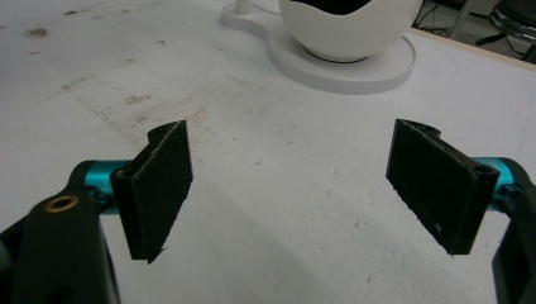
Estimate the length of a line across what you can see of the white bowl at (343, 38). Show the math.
Actual size ≈ 10.7 cm
Edges: (288, 31), (406, 31)
Apparent size = 406 − 288 = 118 px
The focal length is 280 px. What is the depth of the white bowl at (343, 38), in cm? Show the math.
Distance = focal length × actual size / apparent size = 280 × 10.7 / 118 = 25.4 cm
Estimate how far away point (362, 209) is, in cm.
17.9
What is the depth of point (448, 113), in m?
0.252
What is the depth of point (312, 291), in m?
0.144
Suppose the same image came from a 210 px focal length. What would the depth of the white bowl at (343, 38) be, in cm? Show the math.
Distance = focal length × actual size / apparent size = 210 × 10.7 / 118 = 19.0 cm
